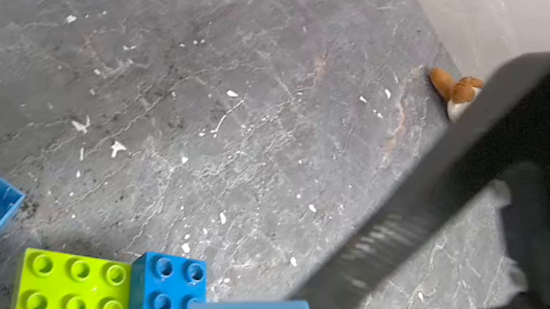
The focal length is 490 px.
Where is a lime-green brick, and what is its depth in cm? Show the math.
Location: (71, 290)
Edge pixels: (15, 290), (128, 299)
Size in pixels = √((128 − 15)² + (299 − 290)²) = 113 px
Actual size ≈ 4.8 cm
Depth = focal length × actual size / size in pixels = 490 × 4.8 / 113 = 20.8 cm
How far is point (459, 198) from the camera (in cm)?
8.1
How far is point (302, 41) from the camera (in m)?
0.464
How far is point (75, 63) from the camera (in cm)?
31.0
